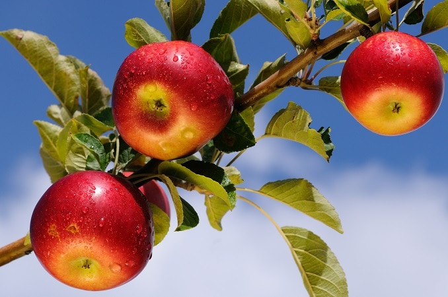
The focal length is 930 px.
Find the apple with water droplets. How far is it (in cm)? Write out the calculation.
Location: (92, 230)
Edges: (31, 217), (152, 243)
Span in pixels = sqrt((152 - 31)**2 + (243 - 217)**2) = 124 px
Physical span ~ 7.3 cm
Distance from the camera = focal length * physical span / span in pixels = 930 * 7.3 / 124 = 54.8 cm
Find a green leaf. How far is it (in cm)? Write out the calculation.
Location: (303, 200)
Edges: (269, 182), (341, 226)
Span in pixels = sqrt((341 - 269)**2 + (226 - 182)**2) = 84 px
Physical span ~ 5.6 cm
Distance from the camera = focal length * physical span / span in pixels = 930 * 5.6 / 84 = 62.0 cm
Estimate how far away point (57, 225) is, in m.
0.53
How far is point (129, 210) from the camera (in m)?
0.54
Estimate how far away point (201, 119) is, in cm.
53.6
